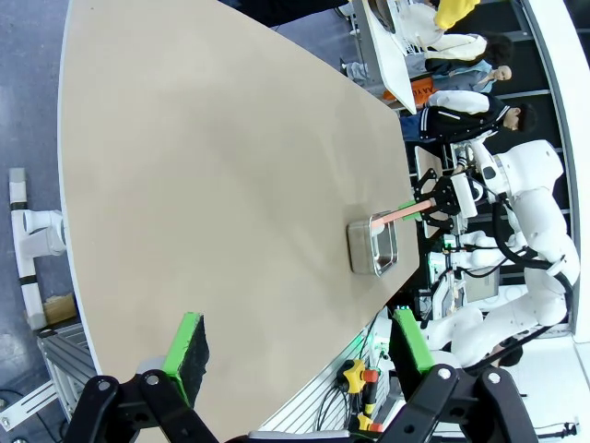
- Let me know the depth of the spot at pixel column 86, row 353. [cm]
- ~60.4 cm
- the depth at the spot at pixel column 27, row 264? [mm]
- ~778 mm
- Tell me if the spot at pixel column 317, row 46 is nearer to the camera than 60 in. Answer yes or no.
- No
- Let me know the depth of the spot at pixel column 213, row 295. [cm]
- ~36.1 cm
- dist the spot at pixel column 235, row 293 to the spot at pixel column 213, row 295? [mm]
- ~36 mm
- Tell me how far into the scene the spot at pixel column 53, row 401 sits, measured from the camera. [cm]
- ~77.0 cm
